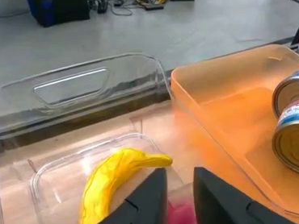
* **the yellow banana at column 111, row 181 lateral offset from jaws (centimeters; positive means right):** -5.4
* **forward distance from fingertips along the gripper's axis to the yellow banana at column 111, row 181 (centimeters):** 11.7
